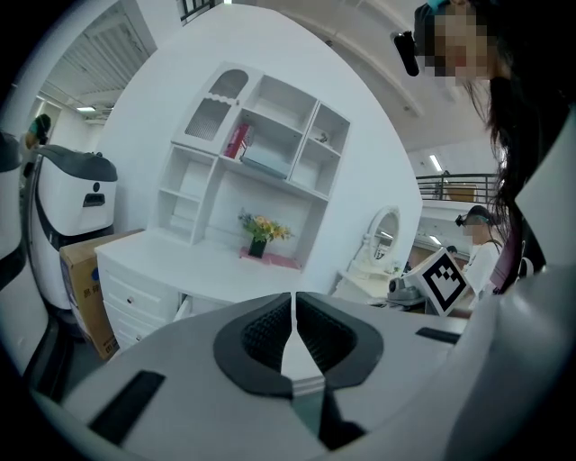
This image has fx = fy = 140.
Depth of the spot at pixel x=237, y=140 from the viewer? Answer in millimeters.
Estimated at 683mm.

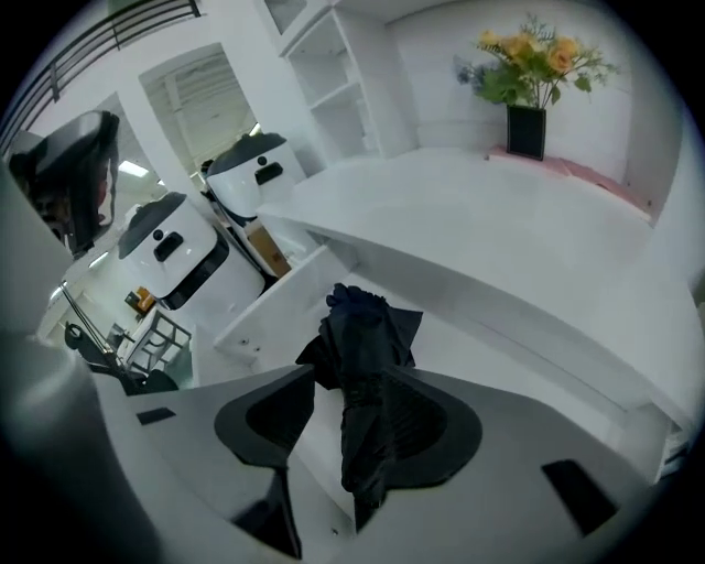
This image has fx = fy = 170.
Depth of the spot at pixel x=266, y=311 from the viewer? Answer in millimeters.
Estimated at 239mm.

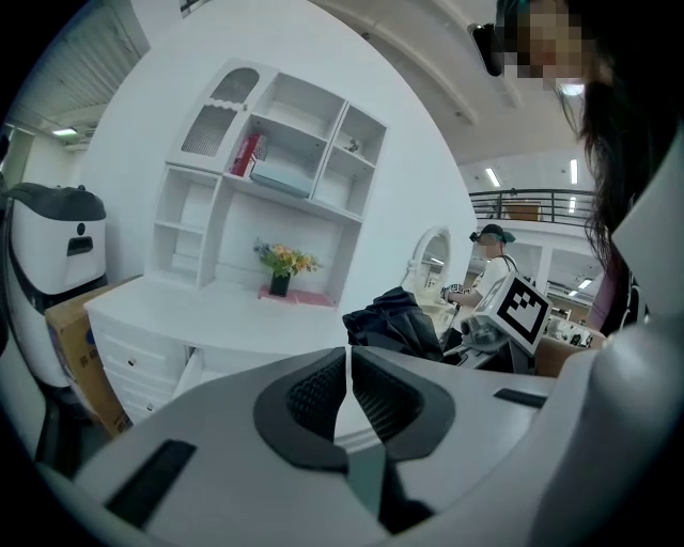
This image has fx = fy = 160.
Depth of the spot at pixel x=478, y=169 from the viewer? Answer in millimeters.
Estimated at 3682mm.

